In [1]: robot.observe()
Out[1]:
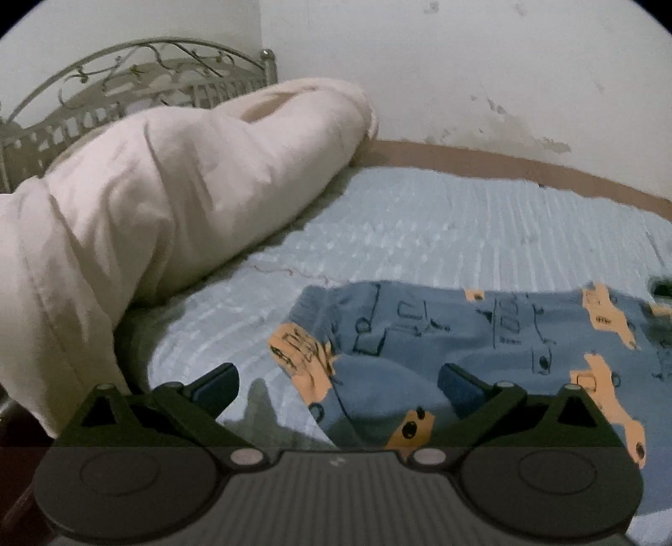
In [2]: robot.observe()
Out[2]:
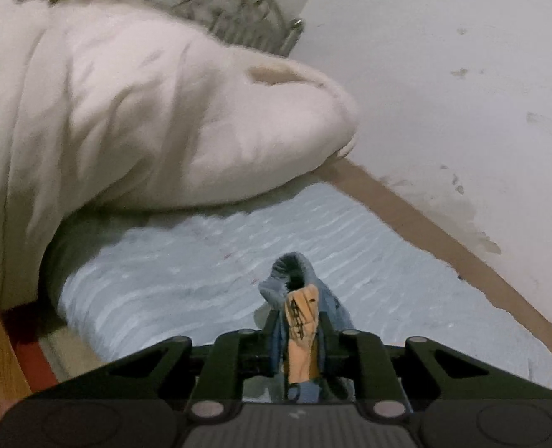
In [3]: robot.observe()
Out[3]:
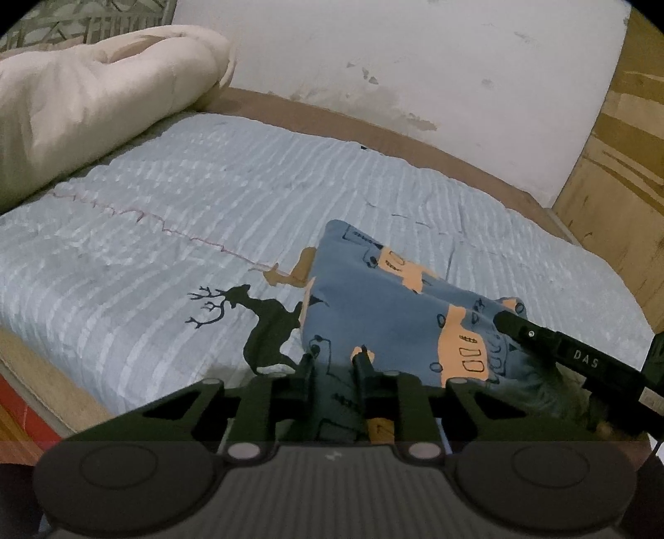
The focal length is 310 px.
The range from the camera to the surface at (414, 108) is 1181 millimeters.
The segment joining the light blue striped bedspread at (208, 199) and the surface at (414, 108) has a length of 1224 millimeters.
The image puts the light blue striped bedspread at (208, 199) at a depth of 300 millimeters.
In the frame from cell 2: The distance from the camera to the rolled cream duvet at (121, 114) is 176 millimeters.
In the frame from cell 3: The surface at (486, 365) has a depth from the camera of 193 millimeters.
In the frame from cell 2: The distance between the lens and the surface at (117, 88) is 171 millimeters.
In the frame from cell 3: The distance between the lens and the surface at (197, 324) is 183 millimeters.
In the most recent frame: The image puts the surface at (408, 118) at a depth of 1213 millimeters.
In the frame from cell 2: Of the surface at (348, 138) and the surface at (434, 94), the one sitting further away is the surface at (434, 94).
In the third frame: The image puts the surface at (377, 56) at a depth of 1066 millimeters.
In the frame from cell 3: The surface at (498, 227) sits 460 millimeters from the camera.
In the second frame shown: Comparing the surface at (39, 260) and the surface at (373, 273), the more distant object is the surface at (373, 273).
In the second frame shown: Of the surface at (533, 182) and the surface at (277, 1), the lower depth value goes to the surface at (533, 182).
